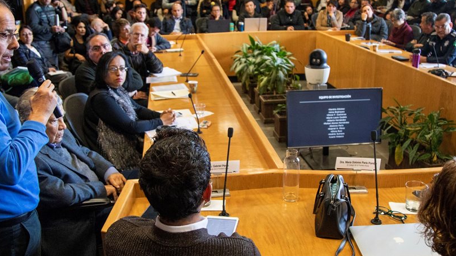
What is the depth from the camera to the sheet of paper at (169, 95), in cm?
359.2
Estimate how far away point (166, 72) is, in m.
4.332
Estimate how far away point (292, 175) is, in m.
1.932
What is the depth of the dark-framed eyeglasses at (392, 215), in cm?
174.4
